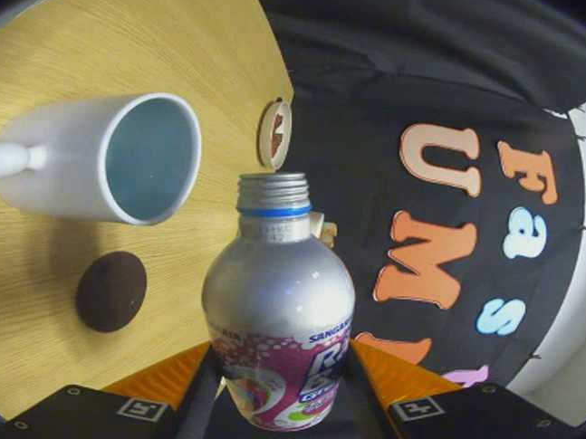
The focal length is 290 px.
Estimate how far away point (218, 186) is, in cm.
48.7
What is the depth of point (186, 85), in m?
0.312
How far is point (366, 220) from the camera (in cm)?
94.9
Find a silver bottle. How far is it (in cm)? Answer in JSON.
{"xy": [276, 289], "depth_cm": 10.2}
